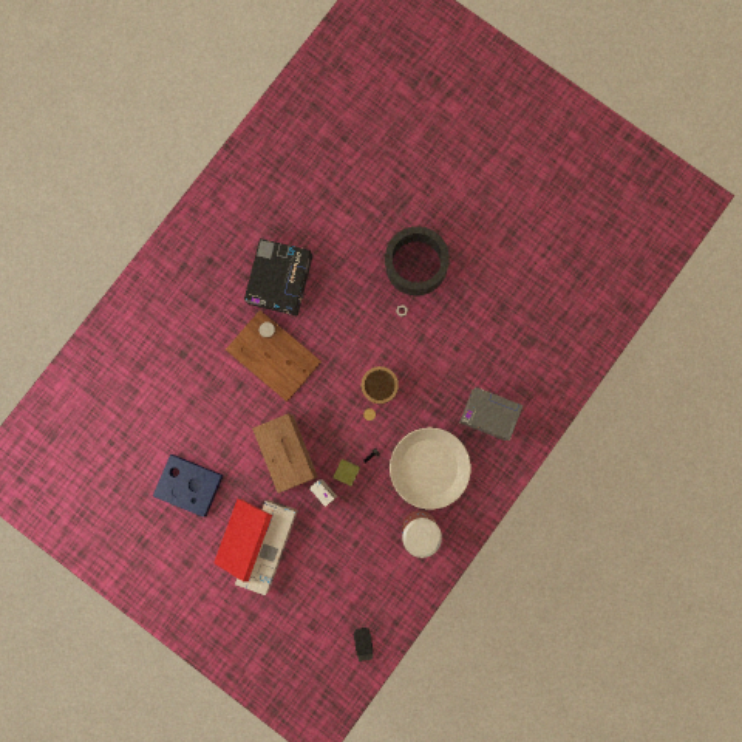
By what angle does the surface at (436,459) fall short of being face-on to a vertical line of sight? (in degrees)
0

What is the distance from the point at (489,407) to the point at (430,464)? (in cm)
13.4

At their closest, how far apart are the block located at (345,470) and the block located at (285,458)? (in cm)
2.5

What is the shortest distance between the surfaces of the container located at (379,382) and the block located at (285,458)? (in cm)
11.3

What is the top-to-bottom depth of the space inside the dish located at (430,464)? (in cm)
2.2

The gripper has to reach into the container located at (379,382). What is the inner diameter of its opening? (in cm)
4.6

